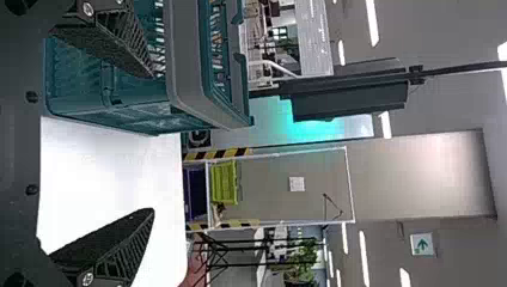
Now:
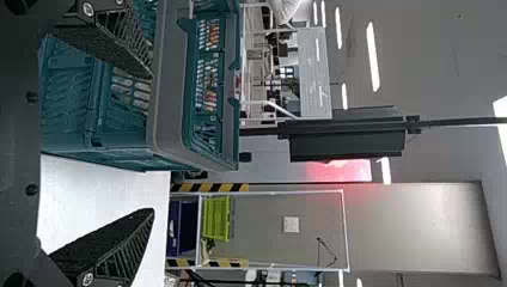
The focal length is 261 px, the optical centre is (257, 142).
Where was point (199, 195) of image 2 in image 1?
[205, 162]
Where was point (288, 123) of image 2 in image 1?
[290, 82]
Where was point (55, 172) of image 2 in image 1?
[72, 139]
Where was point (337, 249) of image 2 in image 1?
[343, 203]
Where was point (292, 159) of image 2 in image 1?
[295, 119]
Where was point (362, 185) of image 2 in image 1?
[365, 141]
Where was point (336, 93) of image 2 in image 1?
[333, 51]
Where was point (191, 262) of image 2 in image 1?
[204, 226]
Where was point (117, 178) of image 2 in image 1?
[133, 143]
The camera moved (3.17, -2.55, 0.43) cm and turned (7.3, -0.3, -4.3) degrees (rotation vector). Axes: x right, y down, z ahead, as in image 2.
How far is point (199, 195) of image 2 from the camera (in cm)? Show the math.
Same point in image 1: (205, 162)
Lens distortion: small
With the camera's turn undone = (205, 162) rotated by (-7.3, 0.3, 4.3) degrees = (203, 192)
Shift in x = 203 - 199 = 4 px, too small to triangulate
Estimated depth ≈ 203.9 cm
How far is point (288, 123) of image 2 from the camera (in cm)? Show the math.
Same point in image 1: (290, 82)
Lens distortion: small
With the camera's turn undone = (290, 82) rotated by (-7.3, 0.3, 4.3) degrees = (294, 119)
Shift in x = 294 - 288 = 6 px, too small to triangulate
Estimated depth ≈ 163.7 cm
